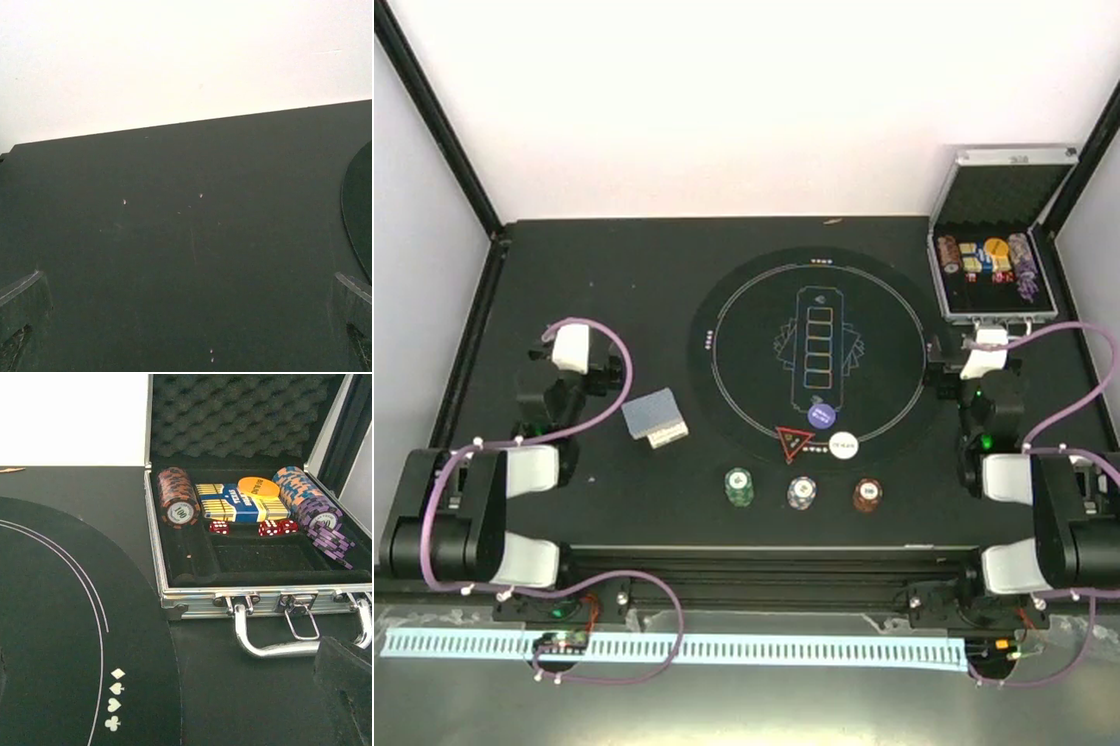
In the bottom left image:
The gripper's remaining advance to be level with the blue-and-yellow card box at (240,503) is 27 centimeters.
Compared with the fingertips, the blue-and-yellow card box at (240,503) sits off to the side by 9 centimeters right.
